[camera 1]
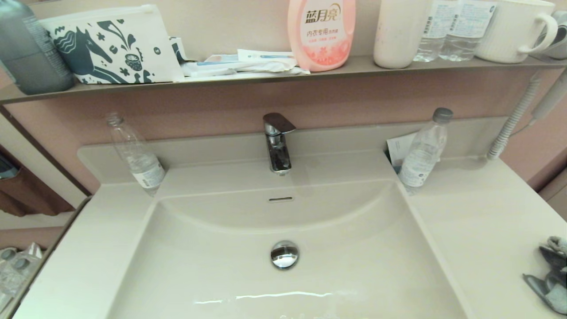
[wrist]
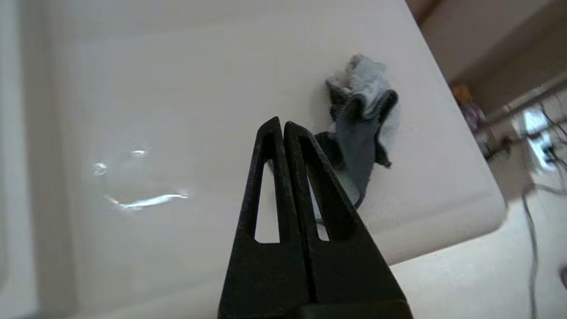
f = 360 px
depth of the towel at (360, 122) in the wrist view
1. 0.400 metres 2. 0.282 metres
2
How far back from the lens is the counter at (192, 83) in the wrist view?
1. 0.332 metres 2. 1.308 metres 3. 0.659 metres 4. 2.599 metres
1
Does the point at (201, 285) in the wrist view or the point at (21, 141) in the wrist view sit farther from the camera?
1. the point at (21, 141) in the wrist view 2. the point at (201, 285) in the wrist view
2
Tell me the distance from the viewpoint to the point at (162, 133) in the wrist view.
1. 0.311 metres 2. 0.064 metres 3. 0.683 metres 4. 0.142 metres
1
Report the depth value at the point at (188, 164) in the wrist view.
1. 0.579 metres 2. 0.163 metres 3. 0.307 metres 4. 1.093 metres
3
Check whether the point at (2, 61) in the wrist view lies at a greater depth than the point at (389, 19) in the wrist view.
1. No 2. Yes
1
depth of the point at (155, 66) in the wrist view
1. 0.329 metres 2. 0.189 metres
1
